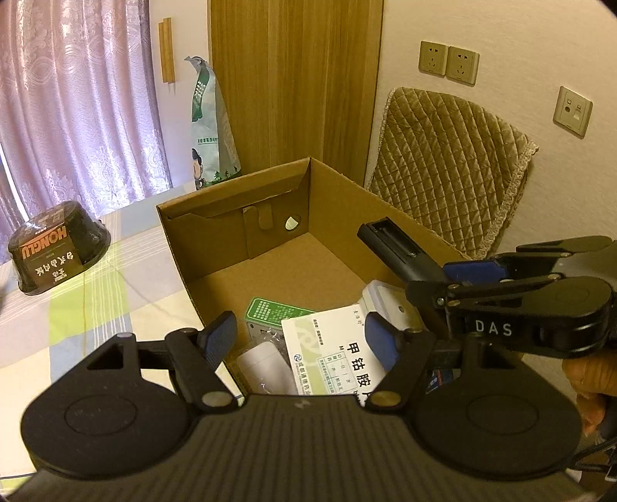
Point x=454, y=336 is how far from the camera? (Unit: cm)
Answer: 12.9 cm
So which is further, point x=154, y=241 or the green-labelled blister pack located at x=270, y=313?
Answer: point x=154, y=241
Say the depth of point x=160, y=141. (Unit: cm)
Answer: 118.9 cm
Which is closer to where the photo was taken from, point x=525, y=111 or point x=86, y=250?
Answer: point x=86, y=250
what is distance of the black instant-noodle bowl located at x=58, y=247 to the camera
(Unit: cm)
Answer: 33.3 cm
ok so the open brown cardboard box located at x=350, y=216 and point x=534, y=167, which one is further away from the camera in this shot
Answer: point x=534, y=167
